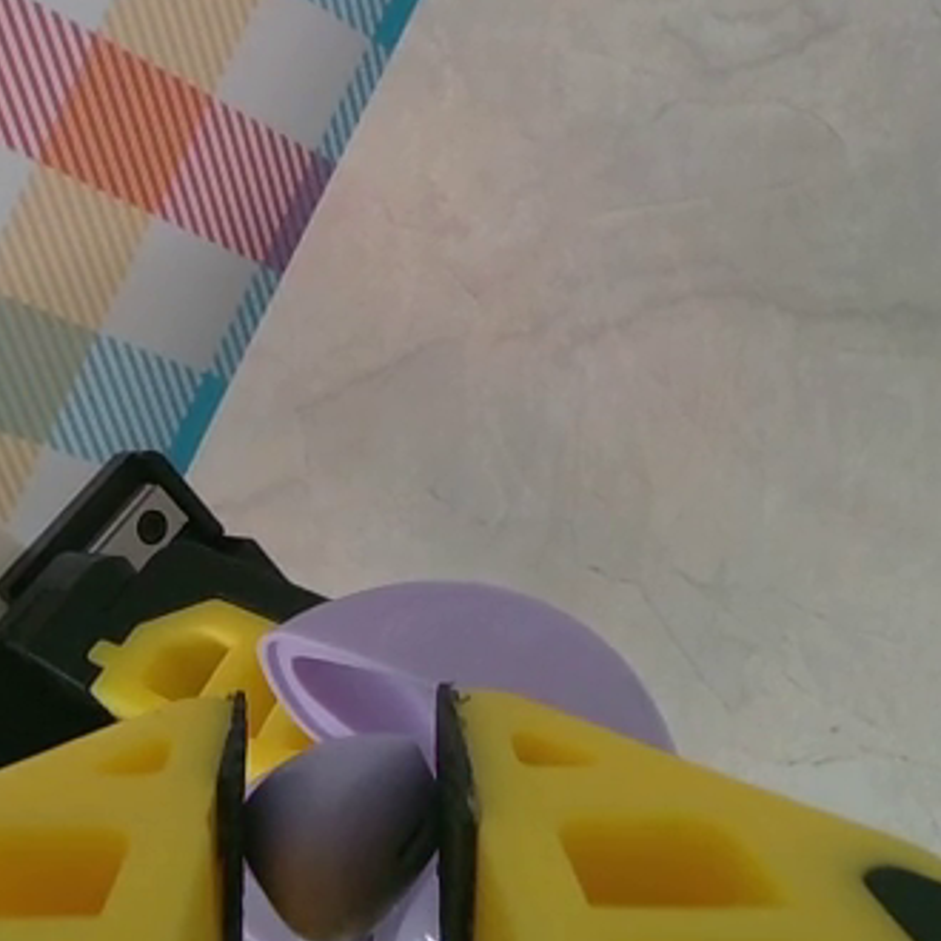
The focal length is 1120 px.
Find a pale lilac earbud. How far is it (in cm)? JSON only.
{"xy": [343, 845], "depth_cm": 8.3}
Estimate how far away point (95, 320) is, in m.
0.750
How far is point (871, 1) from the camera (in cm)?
43.3
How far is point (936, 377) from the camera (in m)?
0.360
